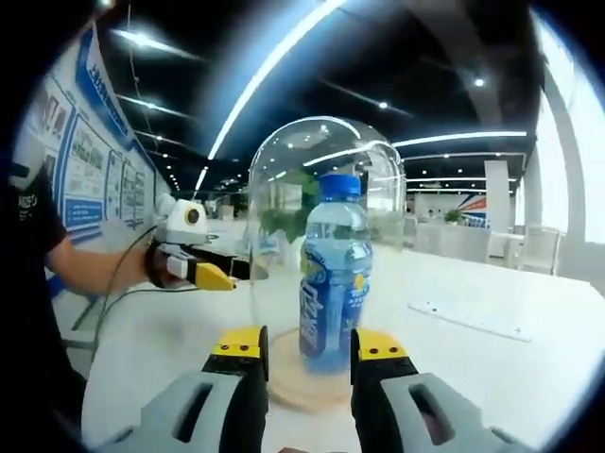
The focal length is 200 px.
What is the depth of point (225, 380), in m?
0.050
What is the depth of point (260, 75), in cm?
175.8
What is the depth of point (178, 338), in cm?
22.6
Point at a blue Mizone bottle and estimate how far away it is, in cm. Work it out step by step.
Position in the image: (337, 247)
Edge pixels: (304, 272), (369, 276)
Apparent size = √((369 - 304)² + (276 - 272)²) = 65 px
Actual size ≈ 5.8 cm
Distance = focal length × actual size / apparent size = 200 × 5.8 / 65 = 17.8 cm
